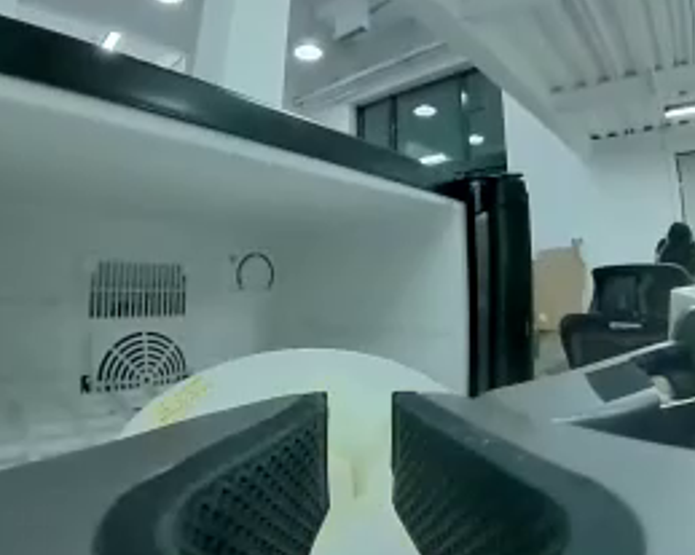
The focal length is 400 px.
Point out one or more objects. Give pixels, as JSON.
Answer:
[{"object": "plate", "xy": [277, 382]}]

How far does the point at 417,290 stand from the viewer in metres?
0.391

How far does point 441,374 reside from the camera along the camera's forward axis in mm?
388

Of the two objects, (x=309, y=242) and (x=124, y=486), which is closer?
(x=124, y=486)

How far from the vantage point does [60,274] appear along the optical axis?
29.8 cm

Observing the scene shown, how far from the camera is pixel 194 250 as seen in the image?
0.387m

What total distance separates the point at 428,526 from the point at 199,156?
0.625 ft

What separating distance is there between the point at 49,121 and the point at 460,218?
1.068 ft

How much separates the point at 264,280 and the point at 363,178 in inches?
8.63

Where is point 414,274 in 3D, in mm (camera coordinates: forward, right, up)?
(391, 65, 2)

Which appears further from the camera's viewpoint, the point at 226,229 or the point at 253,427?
the point at 226,229

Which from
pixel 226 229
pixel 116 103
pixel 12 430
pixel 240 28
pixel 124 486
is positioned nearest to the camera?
pixel 124 486

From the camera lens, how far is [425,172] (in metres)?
0.332

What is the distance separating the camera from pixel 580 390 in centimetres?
15.1

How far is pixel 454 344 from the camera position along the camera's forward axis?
0.381 m

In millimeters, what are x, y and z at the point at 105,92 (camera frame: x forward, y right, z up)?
(146, -104, 75)

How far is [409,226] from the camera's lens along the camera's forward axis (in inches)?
15.15

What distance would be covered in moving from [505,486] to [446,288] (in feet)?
1.024
